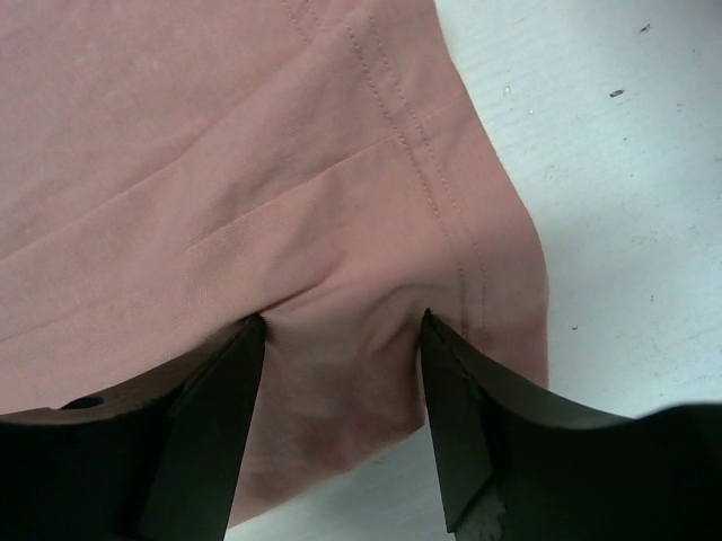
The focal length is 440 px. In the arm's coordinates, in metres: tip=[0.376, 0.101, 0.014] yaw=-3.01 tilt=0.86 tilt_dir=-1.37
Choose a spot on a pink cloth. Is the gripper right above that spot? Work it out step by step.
Pink cloth: pixel (217, 162)
Spot straight below the gripper: (342, 326)
Gap right in the image ≈ -0.041 m
Gap up in the image ≈ 0.054 m
Image right, in the arm's axes = (cos(yaw), sin(yaw)) = (cos(-3.01), sin(-3.01)) = (-0.991, -0.131)
Image up, in the arm's axes = (-sin(yaw), cos(yaw)) = (0.131, -0.991)
Move = gap right * image right + gap up * image up = -0.041 * (-0.991, -0.131) + 0.054 * (0.131, -0.991) = (0.048, -0.048) m
New position = tip + move = (0.376, 0.101) + (0.048, -0.048) = (0.424, 0.053) m
Distance to move = sqrt(0.048^2 + (-0.048)^2) = 0.068 m
Lined up (within 0.02 m)? 0.068 >= 0.02, so no
